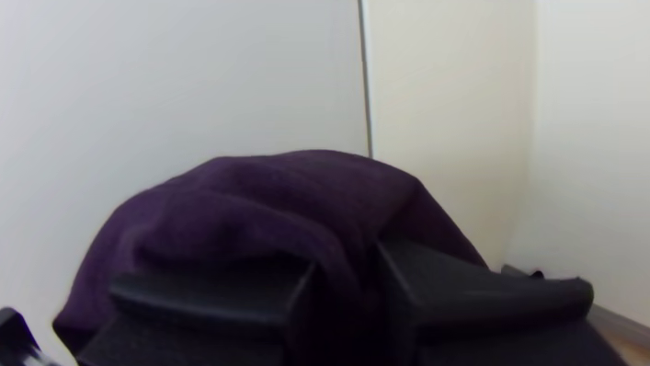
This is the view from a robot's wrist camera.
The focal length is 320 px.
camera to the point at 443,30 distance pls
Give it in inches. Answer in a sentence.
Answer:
Along the camera's viewing axis, the point at 443,30 is 24.5 inches out.
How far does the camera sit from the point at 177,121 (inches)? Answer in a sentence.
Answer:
From where the picture was taken, the point at 177,121 is about 15.7 inches away.
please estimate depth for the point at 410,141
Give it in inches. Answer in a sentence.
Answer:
Relative to the camera, the point at 410,141 sits at a depth of 26.6 inches.
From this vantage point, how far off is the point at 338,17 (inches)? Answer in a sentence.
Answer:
The point at 338,17 is at a depth of 18.8 inches.
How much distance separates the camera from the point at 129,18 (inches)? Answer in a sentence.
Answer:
Judging by eye, the point at 129,18 is 12.1 inches from the camera.
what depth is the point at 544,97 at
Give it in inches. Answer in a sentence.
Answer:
The range from the camera to the point at 544,97 is 40.2 inches.
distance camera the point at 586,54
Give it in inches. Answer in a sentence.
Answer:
Along the camera's viewing axis, the point at 586,54 is 31.2 inches out.
